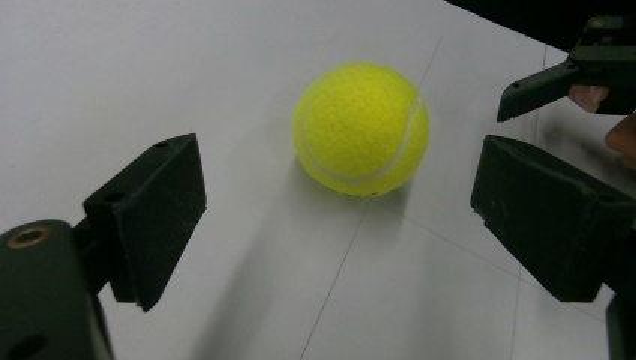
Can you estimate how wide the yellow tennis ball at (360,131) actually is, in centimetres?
Close to 6.2 cm.
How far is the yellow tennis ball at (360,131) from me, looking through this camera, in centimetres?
I'd estimate 13.5 cm.
